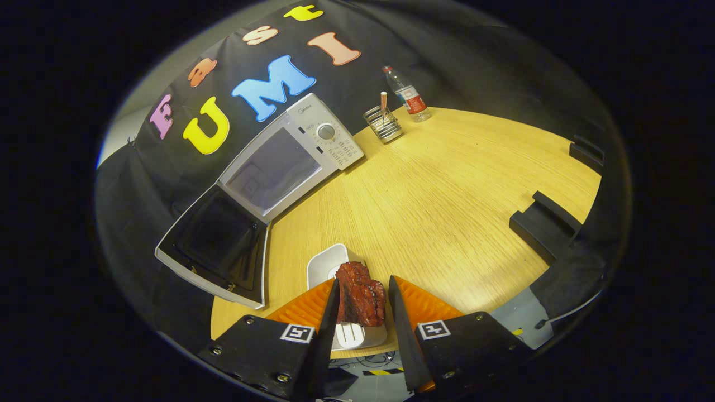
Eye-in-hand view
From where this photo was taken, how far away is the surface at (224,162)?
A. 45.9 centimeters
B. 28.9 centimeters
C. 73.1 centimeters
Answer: C. 73.1 centimeters
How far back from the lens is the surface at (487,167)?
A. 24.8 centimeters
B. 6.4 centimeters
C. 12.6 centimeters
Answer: A. 24.8 centimeters
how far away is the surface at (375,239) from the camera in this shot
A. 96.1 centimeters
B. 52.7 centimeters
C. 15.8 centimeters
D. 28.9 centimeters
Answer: D. 28.9 centimeters
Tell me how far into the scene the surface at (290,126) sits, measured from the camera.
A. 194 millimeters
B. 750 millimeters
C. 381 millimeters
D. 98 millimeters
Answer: C. 381 millimeters
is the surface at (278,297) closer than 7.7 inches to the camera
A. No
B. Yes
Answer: A. No
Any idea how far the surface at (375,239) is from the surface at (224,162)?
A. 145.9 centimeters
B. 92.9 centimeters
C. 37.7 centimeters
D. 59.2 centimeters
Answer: B. 92.9 centimeters
